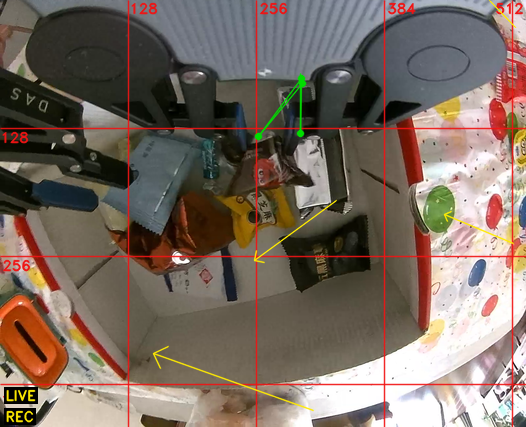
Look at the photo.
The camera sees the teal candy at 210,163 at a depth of 19.7 centimetres.
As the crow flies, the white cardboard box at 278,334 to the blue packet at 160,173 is 16.4 centimetres.
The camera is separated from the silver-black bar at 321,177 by 18.6 centimetres.
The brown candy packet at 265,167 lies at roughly 14.2 centimetres from the camera.
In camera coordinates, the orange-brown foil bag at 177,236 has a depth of 16.6 centimetres.
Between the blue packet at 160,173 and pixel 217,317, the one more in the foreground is the blue packet at 160,173.
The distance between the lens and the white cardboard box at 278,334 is 19.2 centimetres.
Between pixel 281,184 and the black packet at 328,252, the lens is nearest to pixel 281,184.
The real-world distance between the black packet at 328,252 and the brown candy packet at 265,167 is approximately 9.8 centimetres.
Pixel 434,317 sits 25.6 centimetres from the camera.
